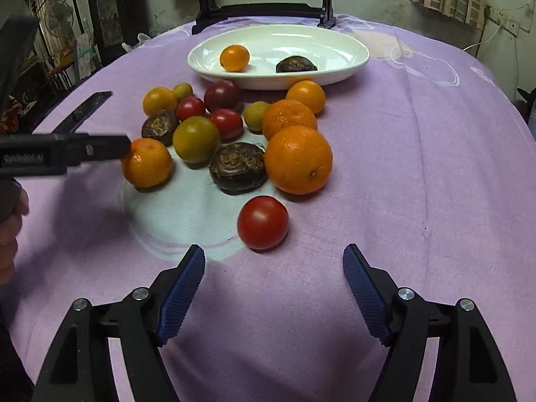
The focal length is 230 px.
Moving the plate at [349, 73] which way, left or right, would make it more off-centre in the picture?
Right
One statement says the plate at [349, 73] is right of the image centre; another says it is left. Which should be accepted, the first or the second?
The first
